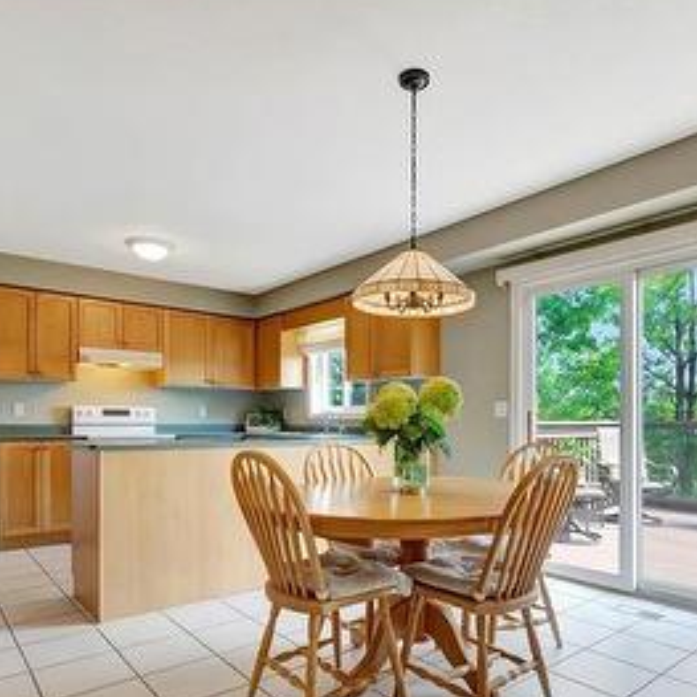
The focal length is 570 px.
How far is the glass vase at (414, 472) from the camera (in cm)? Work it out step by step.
Edges: (411, 449), (411, 494)
True size ≈ 19.2 cm
Size in the image = 494 − 449 = 45 px
Distance = focal length × true size / size in the image = 570 × 19.2 / 45 = 243.2 cm
